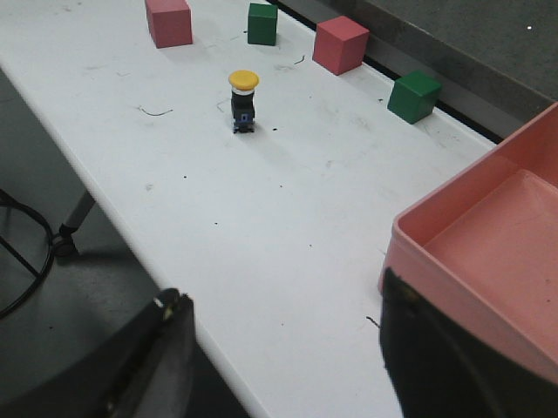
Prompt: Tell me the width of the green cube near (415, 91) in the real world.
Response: 6.5 centimeters

